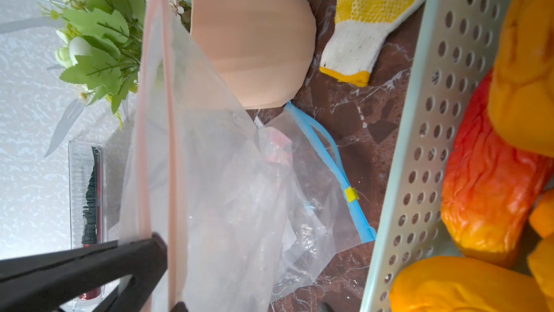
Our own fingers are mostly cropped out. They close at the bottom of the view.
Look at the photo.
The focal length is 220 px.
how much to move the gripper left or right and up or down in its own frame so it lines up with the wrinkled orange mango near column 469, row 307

0.126 m to the right; 0.025 m down.

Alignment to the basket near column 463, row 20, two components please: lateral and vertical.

0.131 m to the right; 0.114 m up.

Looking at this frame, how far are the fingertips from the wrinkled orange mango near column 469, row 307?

0.130 m.

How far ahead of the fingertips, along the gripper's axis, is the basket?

0.101 m.

